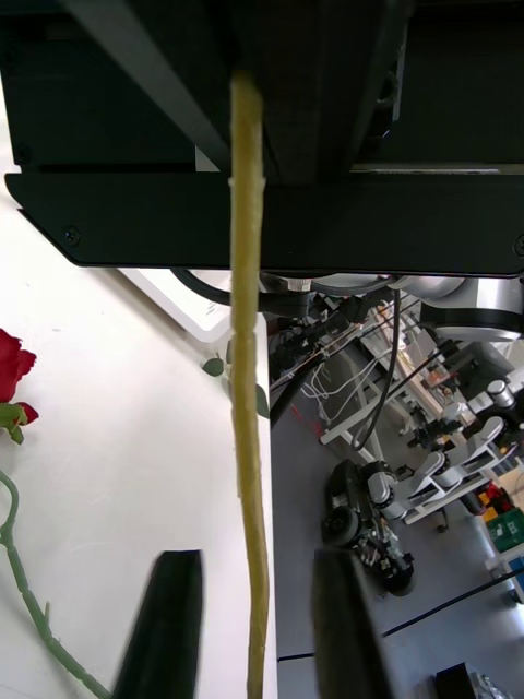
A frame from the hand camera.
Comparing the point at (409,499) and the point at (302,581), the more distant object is the point at (409,499).
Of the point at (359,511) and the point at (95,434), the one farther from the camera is the point at (359,511).
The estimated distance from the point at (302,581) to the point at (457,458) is 1.0 meters.
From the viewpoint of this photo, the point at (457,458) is 2.2 meters away.
